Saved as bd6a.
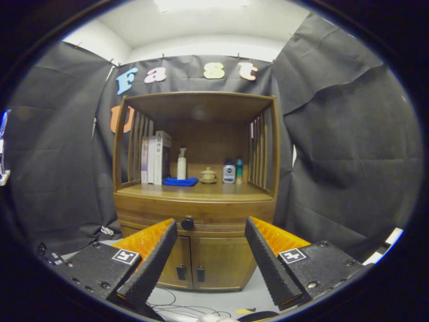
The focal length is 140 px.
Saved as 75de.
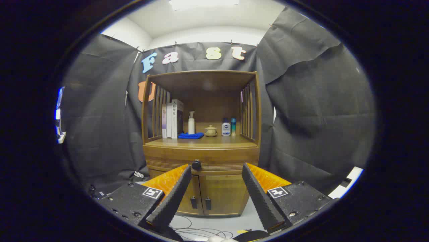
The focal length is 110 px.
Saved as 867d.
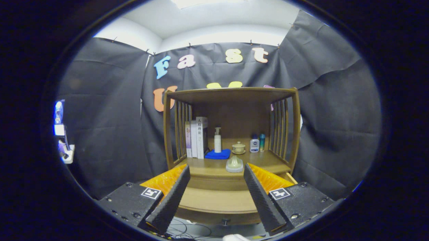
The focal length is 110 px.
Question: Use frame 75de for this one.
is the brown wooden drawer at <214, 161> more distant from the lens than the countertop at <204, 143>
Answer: no

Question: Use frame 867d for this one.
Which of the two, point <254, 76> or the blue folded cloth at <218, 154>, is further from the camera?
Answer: point <254, 76>

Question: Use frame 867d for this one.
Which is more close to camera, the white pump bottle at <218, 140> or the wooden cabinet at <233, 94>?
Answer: the wooden cabinet

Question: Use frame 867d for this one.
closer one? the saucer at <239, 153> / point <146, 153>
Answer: the saucer at <239, 153>

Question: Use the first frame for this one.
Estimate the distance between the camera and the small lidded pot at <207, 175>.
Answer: 68.7 cm

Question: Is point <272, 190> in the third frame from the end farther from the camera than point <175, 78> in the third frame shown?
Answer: no

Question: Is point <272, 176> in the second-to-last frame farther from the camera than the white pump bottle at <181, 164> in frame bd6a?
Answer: no

